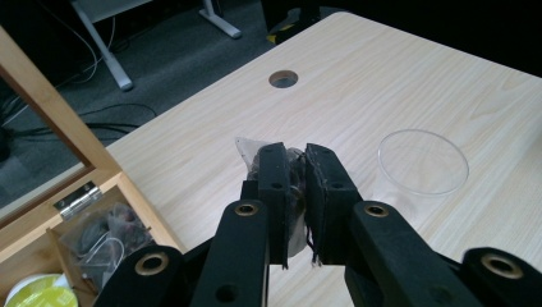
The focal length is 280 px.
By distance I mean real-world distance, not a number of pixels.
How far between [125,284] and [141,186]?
1.121ft

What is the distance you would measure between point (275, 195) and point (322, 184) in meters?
0.015

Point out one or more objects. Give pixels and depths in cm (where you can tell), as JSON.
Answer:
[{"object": "small clear tea bag packet", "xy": [252, 152]}, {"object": "cup", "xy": [423, 161], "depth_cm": 26.8}]

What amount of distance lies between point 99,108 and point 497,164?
1.734 m

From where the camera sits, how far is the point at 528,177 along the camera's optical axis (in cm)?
31.6

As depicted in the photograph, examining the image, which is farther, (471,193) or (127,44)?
(127,44)

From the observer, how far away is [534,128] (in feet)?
1.176

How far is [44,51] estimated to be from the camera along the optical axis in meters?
1.553

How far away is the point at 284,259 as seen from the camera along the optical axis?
85 millimetres

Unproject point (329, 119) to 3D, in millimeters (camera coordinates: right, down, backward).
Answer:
(84, -50, -403)

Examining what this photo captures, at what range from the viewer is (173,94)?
1.528m

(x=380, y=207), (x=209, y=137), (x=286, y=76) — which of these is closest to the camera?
(x=380, y=207)

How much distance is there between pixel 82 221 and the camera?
262 mm

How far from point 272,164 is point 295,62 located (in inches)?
17.36

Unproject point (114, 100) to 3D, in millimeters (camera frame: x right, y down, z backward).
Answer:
(-883, -301, -1555)

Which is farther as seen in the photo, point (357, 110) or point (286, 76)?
point (286, 76)

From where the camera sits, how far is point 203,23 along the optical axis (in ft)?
6.584

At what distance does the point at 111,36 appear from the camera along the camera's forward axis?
1.910 m
